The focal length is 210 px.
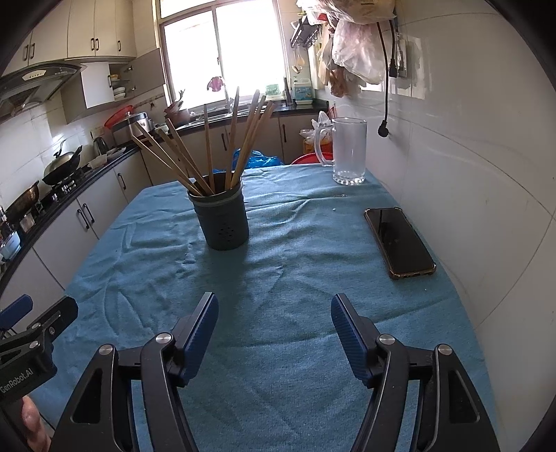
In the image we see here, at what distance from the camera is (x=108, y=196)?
1.013 meters

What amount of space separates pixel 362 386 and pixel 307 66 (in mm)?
1920

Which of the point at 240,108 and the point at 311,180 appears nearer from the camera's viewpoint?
the point at 311,180

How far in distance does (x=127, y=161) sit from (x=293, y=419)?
5.417 ft

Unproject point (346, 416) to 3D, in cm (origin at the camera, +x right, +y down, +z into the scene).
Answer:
(6.6, 16.1, 13.6)

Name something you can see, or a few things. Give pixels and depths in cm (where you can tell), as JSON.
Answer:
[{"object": "black phone", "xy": [400, 242], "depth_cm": 29.2}, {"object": "chopsticks", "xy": [209, 153]}, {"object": "glass mug", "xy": [348, 151]}]

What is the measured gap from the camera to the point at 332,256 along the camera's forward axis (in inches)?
11.79

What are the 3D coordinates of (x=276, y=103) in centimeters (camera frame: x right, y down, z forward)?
(1.9, -120.4, 160.5)

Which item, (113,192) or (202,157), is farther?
(202,157)

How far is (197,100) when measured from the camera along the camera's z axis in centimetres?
164.2

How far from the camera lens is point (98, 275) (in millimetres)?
311

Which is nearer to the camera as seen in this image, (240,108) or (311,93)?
(311,93)

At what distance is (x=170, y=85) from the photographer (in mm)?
1474

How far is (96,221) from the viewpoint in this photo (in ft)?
3.008

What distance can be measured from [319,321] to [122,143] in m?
1.811

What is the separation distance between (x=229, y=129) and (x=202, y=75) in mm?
892

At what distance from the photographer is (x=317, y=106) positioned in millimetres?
1266

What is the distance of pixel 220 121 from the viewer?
1258 mm
